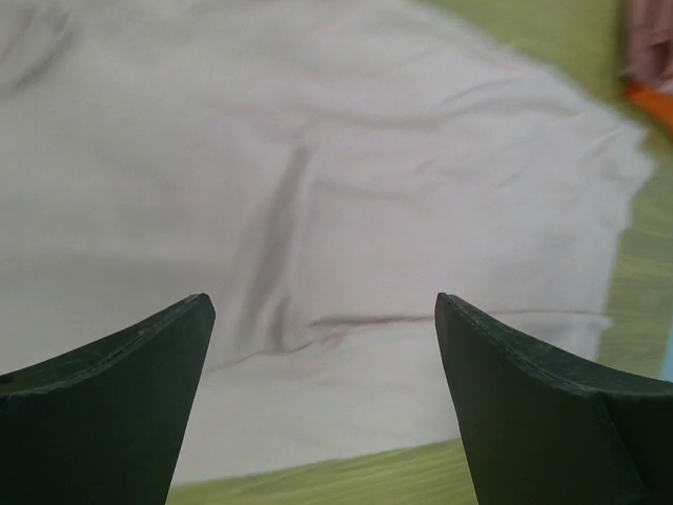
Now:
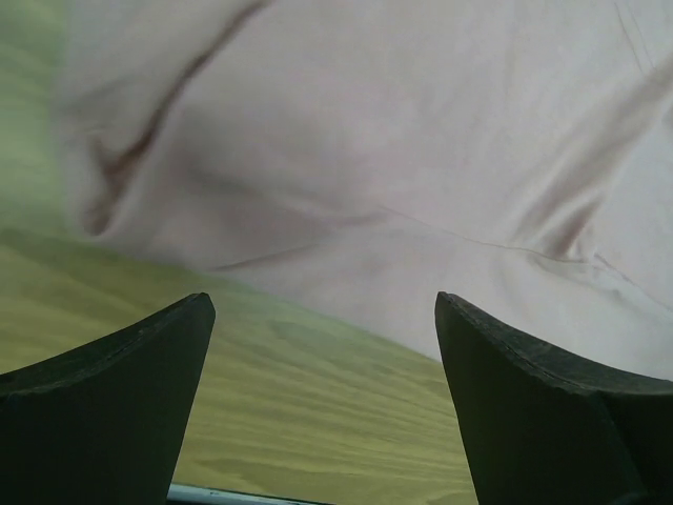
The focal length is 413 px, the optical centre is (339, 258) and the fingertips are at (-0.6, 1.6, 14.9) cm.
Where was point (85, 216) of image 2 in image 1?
out of view
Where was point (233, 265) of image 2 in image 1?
out of view
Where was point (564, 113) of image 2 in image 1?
[224, 239]
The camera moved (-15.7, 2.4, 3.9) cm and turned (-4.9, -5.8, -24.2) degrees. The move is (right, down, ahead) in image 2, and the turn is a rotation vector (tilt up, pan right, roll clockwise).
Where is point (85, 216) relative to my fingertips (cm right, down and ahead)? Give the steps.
In image 1: out of view, so can't triangulate
Depth by eye ≈ 16.0 cm
Right of the camera ≈ -10.0 cm
Down from the camera ≈ -1.7 cm
Offset = (right, down, depth) - fingertips = (-10.0, -1.7, 16.0) - (-0.6, 1.6, 14.9) = (-9.4, -3.3, 1.1) cm
Between the fingers? no
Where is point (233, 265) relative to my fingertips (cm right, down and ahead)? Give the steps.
In image 1: out of view, so can't triangulate
Depth by eye ≈ 18.8 cm
Right of the camera = (x - centre x) · depth / focal length = (233 - 339) · 18.8 / 413 = -4.8 cm
Down from the camera = (y - centre y) · depth / focal length = (265 - 258) · 18.8 / 413 = 0.3 cm
Offset = (right, down, depth) - fingertips = (-4.8, 0.3, 18.8) - (-0.6, 1.6, 14.9) = (-4.2, -1.3, 3.9) cm
Between the fingers? no
